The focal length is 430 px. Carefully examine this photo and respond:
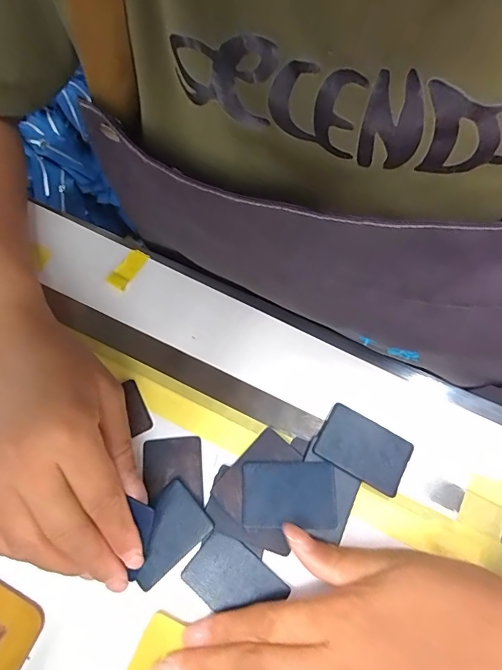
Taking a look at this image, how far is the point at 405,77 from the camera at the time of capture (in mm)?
165

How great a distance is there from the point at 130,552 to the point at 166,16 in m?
0.253

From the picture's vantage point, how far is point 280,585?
0.234 meters

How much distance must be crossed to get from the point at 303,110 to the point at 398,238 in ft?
0.230

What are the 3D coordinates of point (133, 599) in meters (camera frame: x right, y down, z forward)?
(-0.064, 0.144, 0.236)

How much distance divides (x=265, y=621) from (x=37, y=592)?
12.7 cm

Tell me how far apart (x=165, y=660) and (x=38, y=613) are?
7.6 centimetres

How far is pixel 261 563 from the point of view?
239mm

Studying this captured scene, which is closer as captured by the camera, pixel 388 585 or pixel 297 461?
pixel 388 585

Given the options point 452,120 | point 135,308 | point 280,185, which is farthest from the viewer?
point 135,308

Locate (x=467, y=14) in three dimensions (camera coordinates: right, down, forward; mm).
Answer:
(71, -106, 143)

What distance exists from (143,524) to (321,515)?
0.097 meters

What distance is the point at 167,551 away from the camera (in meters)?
0.242

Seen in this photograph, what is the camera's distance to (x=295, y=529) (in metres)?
0.226

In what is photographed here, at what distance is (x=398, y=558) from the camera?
0.700 ft

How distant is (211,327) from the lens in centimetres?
29.1

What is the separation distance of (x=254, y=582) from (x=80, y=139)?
63.5 centimetres

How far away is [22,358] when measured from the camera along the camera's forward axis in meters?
0.219

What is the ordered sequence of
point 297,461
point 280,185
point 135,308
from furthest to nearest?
1. point 135,308
2. point 297,461
3. point 280,185

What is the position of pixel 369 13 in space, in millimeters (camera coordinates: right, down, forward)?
(42, -114, 153)

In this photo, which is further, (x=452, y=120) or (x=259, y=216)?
(x=259, y=216)

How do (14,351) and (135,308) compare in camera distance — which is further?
(135,308)

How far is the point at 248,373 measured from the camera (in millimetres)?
297
